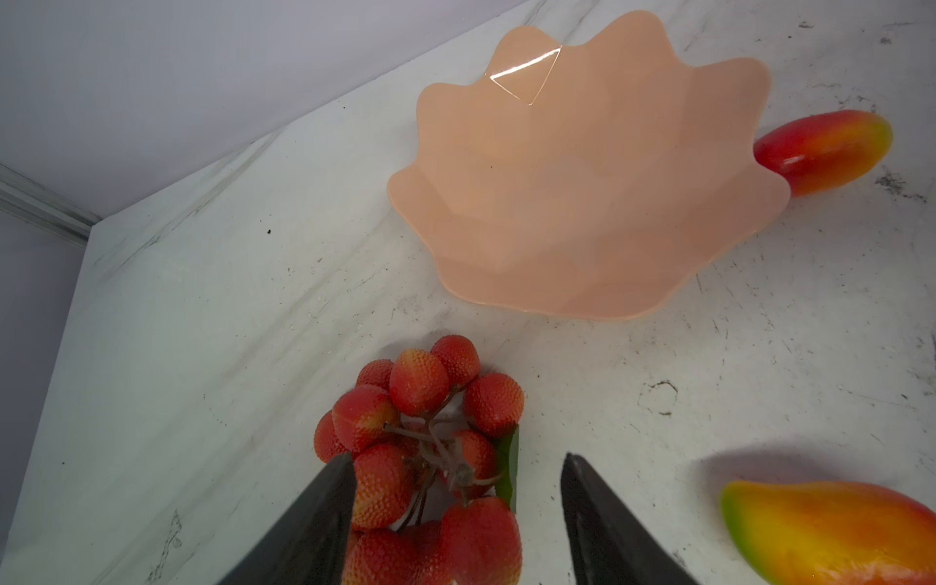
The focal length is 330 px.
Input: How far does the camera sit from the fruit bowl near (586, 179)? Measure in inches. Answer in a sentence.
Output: In camera coordinates, the fruit bowl near (586, 179) has a depth of 10.9 inches.
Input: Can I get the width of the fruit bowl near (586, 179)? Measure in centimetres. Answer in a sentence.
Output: The physical width of the fruit bowl near (586, 179) comes out to 23.6 centimetres.
